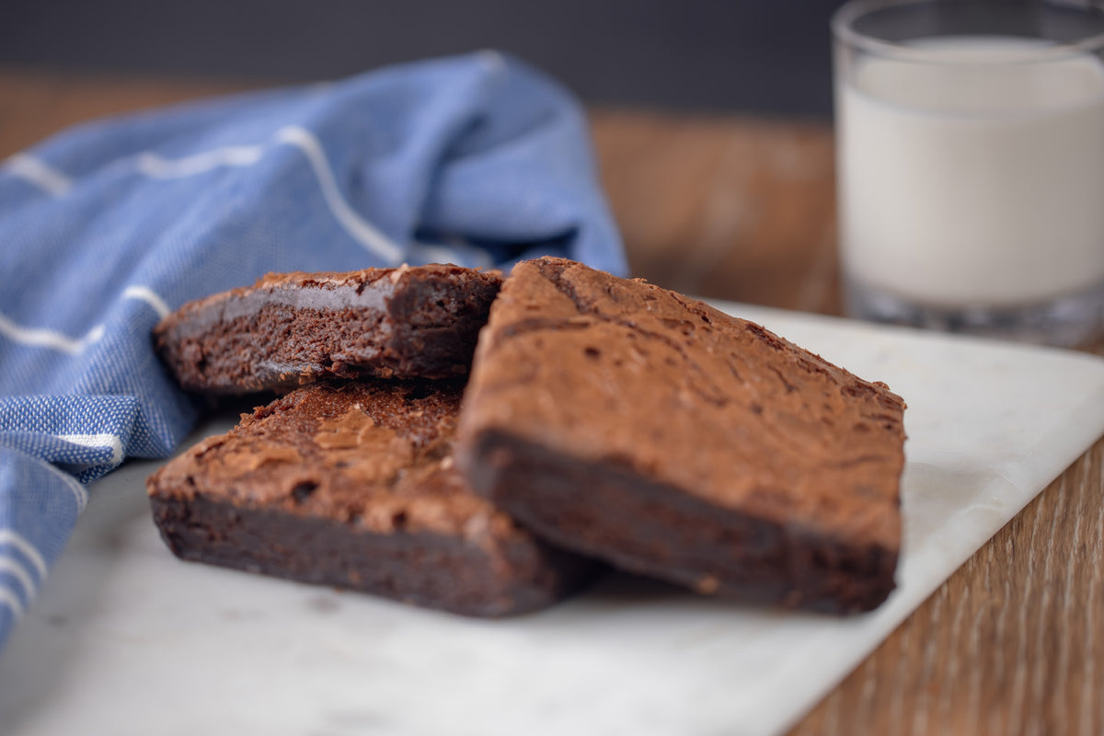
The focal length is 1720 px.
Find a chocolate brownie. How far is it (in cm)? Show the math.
Pixel: (683, 441)
Endpoints: (477, 351), (898, 536)
Apparent size = sqrt((898 - 477)**2 + (536 - 351)**2) = 460 px
Physical size ~ 7.1 cm
Depth = focal length * physical size / apparent size = 1720 * 7.1 / 460 = 26.5 cm
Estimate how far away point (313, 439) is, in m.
0.300
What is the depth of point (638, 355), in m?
0.279
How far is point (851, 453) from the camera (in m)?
0.280
